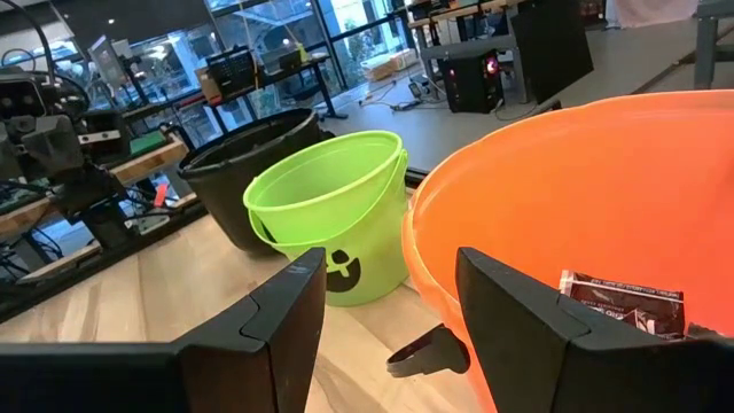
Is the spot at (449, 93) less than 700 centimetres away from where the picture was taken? Yes
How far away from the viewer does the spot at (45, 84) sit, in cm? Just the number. 43.6
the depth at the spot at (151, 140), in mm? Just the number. 1720
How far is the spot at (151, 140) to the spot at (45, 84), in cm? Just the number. 143.1
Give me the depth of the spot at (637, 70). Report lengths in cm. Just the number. 283.8
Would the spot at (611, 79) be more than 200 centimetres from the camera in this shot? Yes
